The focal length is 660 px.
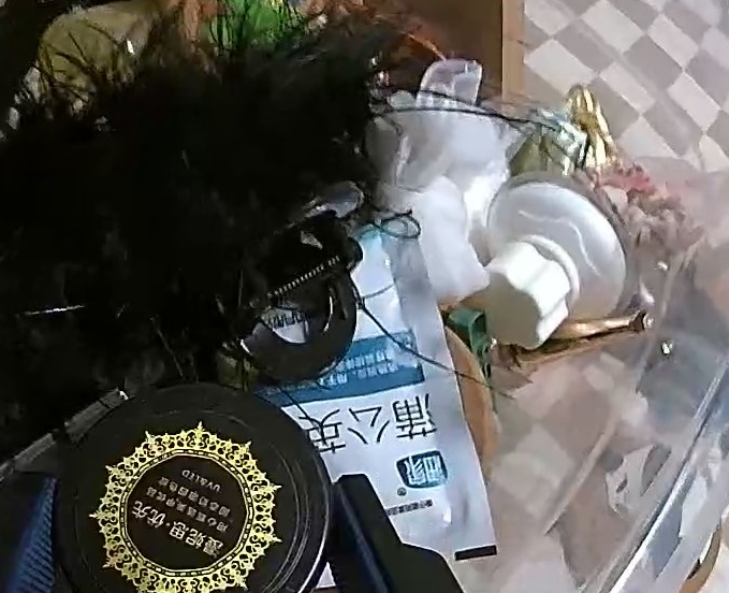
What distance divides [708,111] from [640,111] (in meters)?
0.066

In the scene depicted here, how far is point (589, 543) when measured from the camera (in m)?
0.287

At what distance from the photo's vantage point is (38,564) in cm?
8.9

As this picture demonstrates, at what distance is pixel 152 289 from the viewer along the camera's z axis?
0.140 metres

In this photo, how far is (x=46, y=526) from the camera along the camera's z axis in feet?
0.316

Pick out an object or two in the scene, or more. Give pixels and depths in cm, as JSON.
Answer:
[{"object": "gold emblem", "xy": [191, 524], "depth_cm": 10.2}]

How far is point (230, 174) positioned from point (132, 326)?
4.2cm

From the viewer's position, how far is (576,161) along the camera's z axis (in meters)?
0.225

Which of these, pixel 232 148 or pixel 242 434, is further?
pixel 232 148

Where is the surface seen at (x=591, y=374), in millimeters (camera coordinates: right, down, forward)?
(121, 39, 336)

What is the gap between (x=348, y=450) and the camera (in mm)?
158

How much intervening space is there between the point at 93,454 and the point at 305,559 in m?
0.041

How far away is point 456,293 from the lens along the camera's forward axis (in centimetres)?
18.6

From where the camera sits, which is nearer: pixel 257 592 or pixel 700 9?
pixel 257 592

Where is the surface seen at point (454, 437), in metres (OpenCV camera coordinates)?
(0.023, 0.034, 0.159)

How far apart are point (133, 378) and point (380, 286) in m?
0.068

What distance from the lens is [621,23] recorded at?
43.6 centimetres
